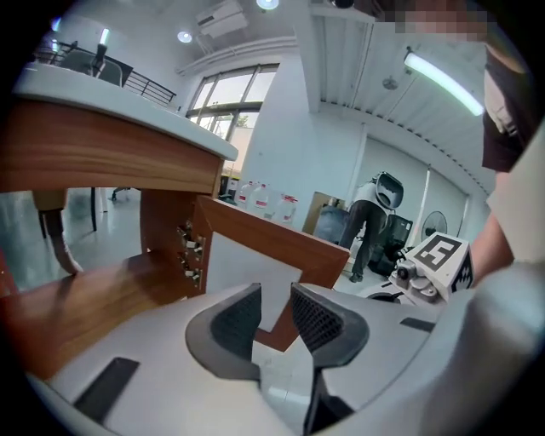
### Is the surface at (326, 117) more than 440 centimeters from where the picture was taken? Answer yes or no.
No

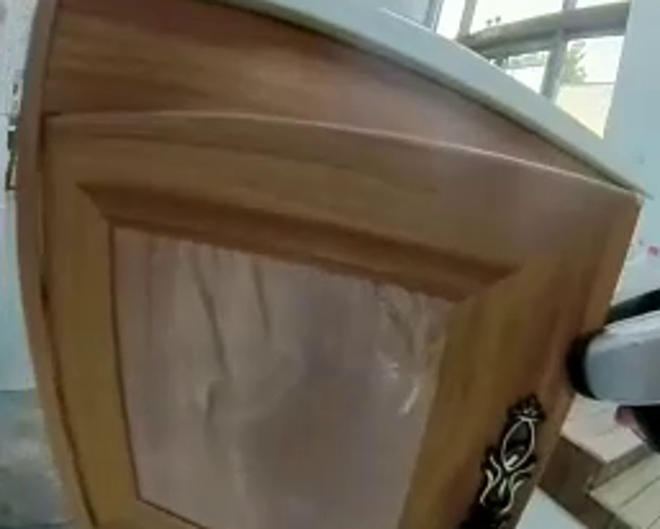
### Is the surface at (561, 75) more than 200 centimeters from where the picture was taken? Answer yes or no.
Yes

